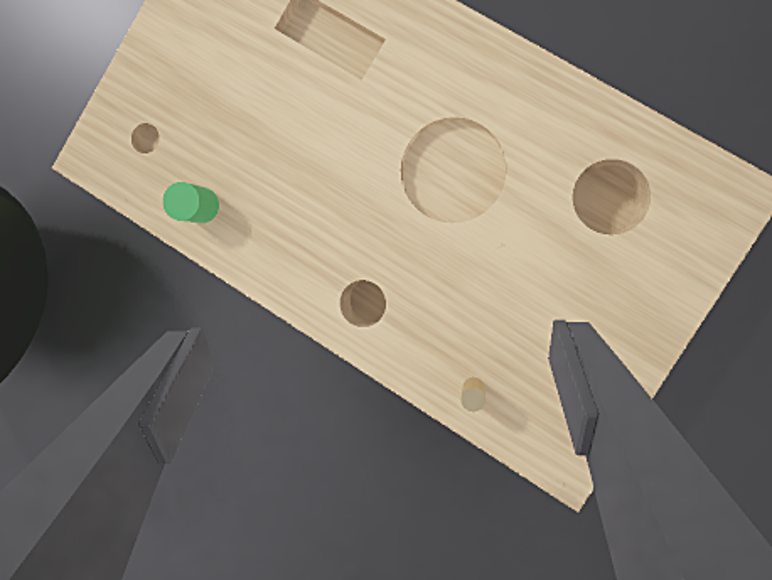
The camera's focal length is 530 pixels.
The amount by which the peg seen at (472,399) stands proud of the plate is 0.5 inches.
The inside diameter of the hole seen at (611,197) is 0.9 inches.
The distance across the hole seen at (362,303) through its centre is 0.6 inches.
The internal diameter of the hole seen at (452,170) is 1.3 inches.
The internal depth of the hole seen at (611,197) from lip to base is 0.6 inches.
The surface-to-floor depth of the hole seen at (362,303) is 0.6 inches.
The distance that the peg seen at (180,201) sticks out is 0.5 inches.
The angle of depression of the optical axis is 79°.
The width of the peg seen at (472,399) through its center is 0.3 inches.
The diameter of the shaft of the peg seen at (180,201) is 0.5 inches.
